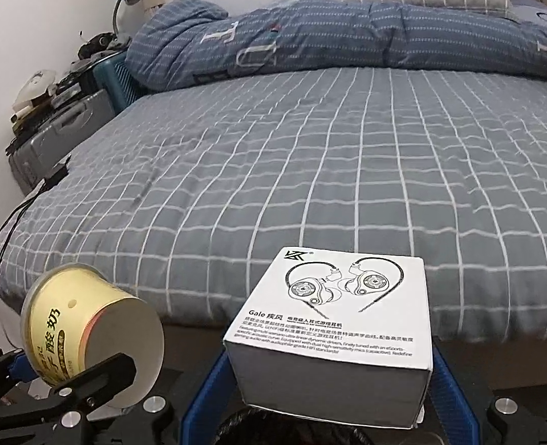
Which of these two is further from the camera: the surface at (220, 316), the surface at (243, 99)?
the surface at (243, 99)
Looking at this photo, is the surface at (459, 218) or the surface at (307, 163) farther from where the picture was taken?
the surface at (307, 163)
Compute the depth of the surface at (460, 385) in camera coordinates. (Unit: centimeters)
about 6.7 cm
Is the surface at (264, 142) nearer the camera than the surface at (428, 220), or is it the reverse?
the surface at (428, 220)
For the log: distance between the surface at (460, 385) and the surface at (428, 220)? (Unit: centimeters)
about 22.2 cm
